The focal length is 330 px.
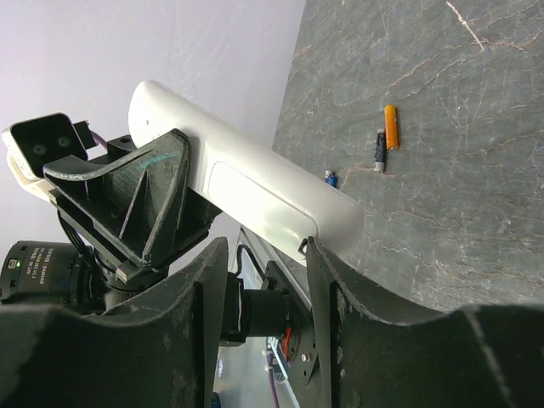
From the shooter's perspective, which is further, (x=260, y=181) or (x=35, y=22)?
(x=35, y=22)

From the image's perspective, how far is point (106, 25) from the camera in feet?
1.78

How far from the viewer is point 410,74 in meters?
0.30

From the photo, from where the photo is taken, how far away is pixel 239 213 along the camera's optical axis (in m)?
0.17

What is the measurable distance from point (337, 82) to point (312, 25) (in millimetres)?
165

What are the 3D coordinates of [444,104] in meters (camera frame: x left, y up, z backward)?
(-0.139, 0.080, -0.264)

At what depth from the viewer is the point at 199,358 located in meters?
0.09

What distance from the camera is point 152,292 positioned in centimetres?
8.8

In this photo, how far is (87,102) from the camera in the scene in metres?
0.57

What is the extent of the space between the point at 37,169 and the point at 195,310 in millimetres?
217

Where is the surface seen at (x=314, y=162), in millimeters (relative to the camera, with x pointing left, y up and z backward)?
(-60, 58, -461)

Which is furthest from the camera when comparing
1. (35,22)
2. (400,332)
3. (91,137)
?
(35,22)

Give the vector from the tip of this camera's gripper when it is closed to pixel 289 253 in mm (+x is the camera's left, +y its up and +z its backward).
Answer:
(-11, -5, -10)

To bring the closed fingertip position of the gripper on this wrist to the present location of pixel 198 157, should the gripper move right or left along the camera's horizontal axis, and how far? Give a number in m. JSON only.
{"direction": "left", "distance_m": 0.034}

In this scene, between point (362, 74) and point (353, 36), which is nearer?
point (362, 74)

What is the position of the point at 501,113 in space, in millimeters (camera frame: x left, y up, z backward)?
(-154, 60, -218)

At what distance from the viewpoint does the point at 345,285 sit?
0.300 ft

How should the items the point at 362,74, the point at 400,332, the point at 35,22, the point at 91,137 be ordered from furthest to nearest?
the point at 35,22 → the point at 362,74 → the point at 91,137 → the point at 400,332

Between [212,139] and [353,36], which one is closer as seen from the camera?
[212,139]

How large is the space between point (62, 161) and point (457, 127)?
28.3cm

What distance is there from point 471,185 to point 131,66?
22.05 inches

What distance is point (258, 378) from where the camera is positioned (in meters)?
0.54

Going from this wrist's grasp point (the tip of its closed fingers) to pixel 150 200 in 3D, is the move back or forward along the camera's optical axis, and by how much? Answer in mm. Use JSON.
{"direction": "forward", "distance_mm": 39}

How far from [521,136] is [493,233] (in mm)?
63

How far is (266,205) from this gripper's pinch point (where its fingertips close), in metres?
0.02

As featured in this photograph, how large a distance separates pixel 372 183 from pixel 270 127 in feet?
1.25

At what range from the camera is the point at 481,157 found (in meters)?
0.23
